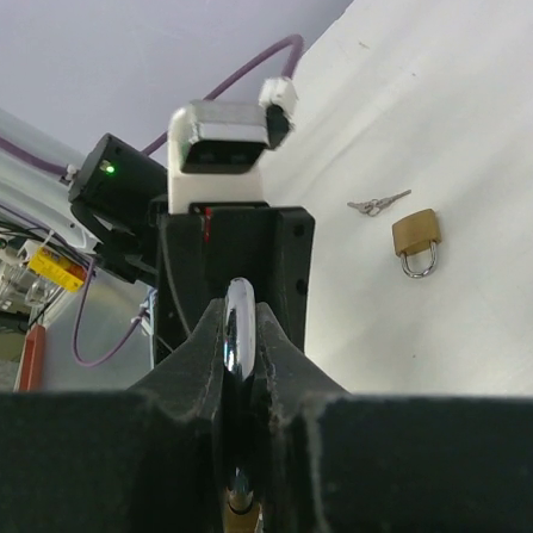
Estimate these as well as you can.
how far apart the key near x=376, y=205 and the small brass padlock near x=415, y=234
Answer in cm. roughly 7.4 cm
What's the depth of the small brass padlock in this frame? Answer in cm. The depth is 38.2 cm.
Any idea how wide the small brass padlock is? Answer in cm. It's about 3.6 cm across.
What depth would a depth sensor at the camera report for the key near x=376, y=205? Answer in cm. I'd say 44.9 cm.
